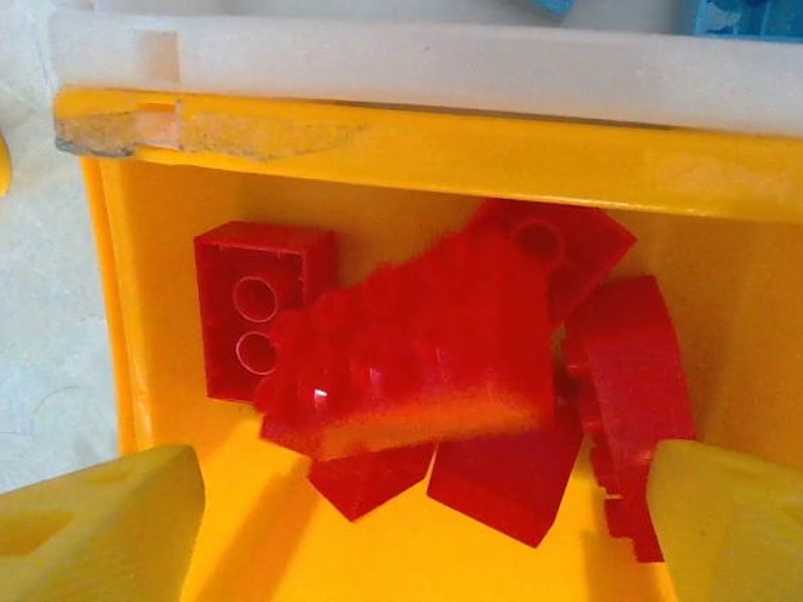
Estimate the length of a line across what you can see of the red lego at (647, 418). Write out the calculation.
True size ≈ 2.2 cm
Edges: (590, 433), (689, 408)
Apparent size = √((689 - 590)² + (433 - 408)²) = 102 px
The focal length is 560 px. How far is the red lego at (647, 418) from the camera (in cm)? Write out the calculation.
Depth = focal length · true size / apparent size = 560 · 2.2 / 102 = 12.1 cm
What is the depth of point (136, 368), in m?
0.138
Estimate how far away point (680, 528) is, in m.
0.083
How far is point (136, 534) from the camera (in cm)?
7.3
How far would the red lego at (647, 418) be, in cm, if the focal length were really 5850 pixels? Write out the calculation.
Depth = focal length · true size / apparent size = 5850 · 2.2 / 102 = 126.2 cm
